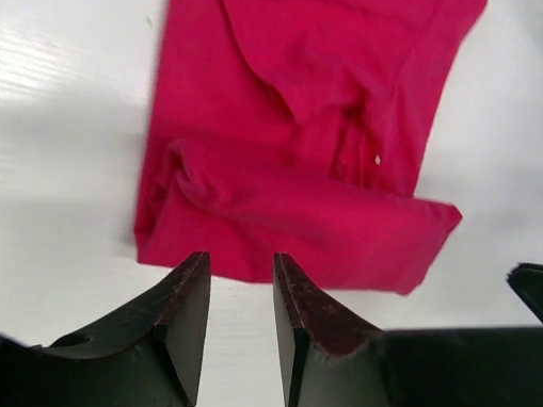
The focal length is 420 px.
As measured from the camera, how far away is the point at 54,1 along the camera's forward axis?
0.198 m

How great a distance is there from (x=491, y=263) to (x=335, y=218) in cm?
24.2

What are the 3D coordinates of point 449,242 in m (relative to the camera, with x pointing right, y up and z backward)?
(0.155, -0.034, -0.366)

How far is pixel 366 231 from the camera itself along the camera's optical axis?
250mm

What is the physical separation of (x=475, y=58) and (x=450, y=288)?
0.197m

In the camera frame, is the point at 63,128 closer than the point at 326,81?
Yes

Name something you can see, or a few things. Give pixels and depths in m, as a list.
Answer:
- small white label (379, 161): 0.290 m

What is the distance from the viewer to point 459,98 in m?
0.335

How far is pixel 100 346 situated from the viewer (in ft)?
0.222

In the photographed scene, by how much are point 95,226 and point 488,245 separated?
13.47 inches

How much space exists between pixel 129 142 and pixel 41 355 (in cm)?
20.3

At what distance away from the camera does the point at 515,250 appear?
41.5cm

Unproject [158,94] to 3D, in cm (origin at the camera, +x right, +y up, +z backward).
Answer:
(-6.2, 6.0, -22.8)

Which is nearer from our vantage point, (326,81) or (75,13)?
(75,13)

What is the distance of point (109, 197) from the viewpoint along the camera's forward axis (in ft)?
0.751

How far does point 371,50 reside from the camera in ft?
0.884

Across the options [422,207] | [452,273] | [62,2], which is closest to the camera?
[62,2]

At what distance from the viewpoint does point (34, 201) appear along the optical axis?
0.212 meters
